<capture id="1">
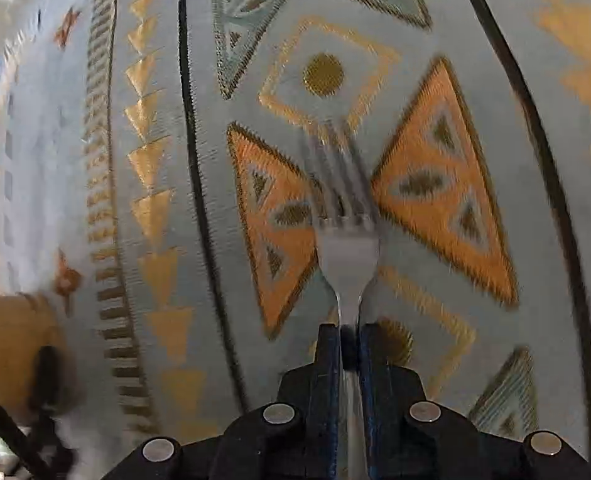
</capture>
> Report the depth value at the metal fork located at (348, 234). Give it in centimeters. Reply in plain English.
Estimated at 12.6 cm.
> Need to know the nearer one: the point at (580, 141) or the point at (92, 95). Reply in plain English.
It's the point at (580, 141).
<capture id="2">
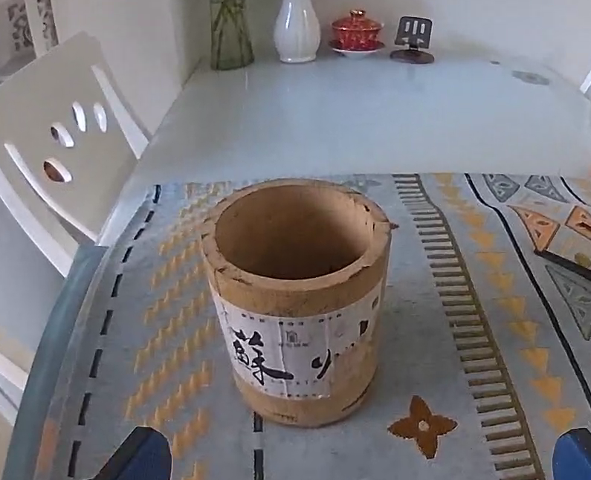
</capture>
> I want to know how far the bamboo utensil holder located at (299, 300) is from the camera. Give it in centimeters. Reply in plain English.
About 19.8 cm.
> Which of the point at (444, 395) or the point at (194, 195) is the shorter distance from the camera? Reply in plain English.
Pretty sure it's the point at (444, 395).
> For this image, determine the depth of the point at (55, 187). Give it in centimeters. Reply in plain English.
Roughly 54.7 cm.
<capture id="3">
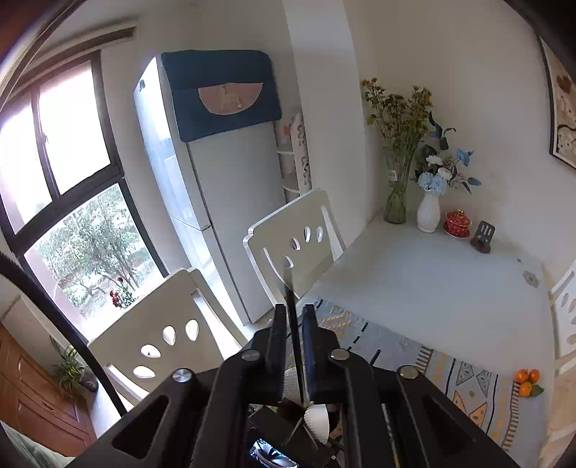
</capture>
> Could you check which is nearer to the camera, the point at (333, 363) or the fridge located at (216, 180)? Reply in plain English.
Pretty sure it's the point at (333, 363).
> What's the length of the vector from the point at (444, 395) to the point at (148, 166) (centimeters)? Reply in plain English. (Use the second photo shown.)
The distance is about 46.3 cm.
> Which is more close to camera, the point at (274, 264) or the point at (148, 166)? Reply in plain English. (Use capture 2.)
It looks like the point at (274, 264) is nearer.
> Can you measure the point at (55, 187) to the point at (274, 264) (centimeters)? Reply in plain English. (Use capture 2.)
Straight line: 42.1 cm.
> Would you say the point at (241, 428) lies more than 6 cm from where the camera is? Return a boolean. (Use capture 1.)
True
